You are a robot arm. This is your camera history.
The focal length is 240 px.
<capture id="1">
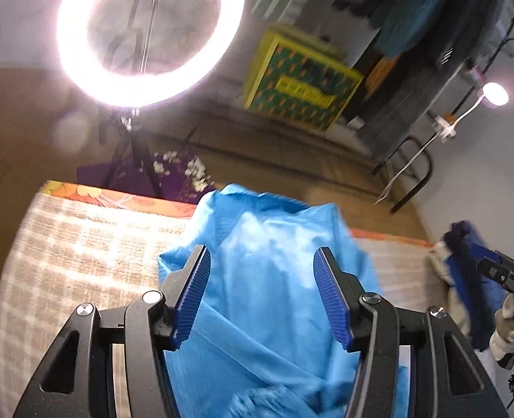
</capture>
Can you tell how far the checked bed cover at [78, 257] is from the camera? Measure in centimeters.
Approx. 24.3cm
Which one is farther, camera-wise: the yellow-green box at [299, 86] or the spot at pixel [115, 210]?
The yellow-green box at [299, 86]
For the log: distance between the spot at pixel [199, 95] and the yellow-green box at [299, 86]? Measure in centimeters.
Approx. 33.5cm
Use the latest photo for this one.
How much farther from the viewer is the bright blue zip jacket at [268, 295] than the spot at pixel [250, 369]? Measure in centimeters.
Approx. 6.5cm
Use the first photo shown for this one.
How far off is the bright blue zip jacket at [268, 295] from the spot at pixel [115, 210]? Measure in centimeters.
Approx. 24.4cm
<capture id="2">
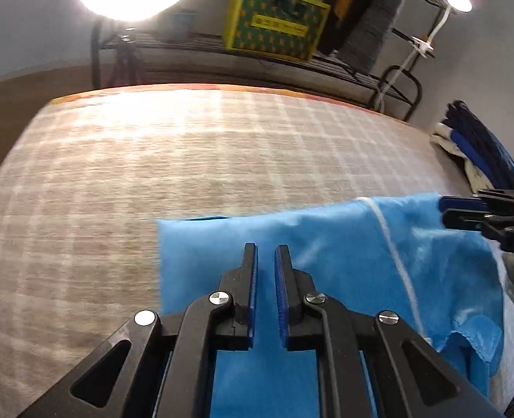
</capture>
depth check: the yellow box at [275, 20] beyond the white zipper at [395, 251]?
Yes
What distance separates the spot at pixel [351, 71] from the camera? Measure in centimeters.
Approx. 99.3cm
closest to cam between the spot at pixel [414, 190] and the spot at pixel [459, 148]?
The spot at pixel [414, 190]
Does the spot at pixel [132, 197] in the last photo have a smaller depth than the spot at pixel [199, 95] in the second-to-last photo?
Yes
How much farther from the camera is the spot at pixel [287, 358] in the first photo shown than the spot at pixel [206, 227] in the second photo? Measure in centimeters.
8.4cm
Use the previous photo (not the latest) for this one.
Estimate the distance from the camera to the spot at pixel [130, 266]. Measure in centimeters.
Approx. 26.6cm
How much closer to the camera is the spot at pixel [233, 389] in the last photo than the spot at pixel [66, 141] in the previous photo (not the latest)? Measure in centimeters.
55.4cm
